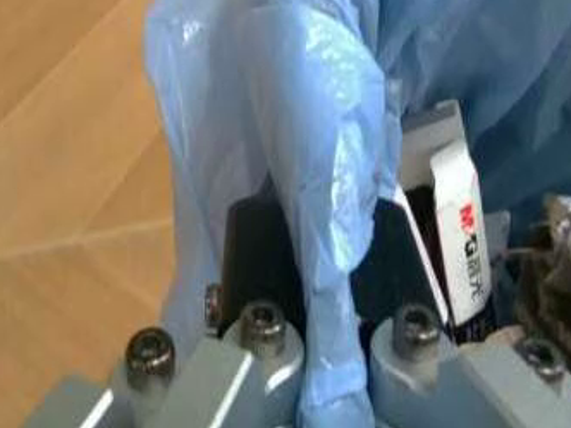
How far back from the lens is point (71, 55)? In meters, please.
0.644m
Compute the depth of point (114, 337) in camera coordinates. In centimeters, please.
49.0cm
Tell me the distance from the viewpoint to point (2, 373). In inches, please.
18.2in
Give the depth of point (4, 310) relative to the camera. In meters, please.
0.491m
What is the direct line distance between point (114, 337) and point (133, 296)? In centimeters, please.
3.4cm
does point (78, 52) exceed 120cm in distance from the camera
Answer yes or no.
no
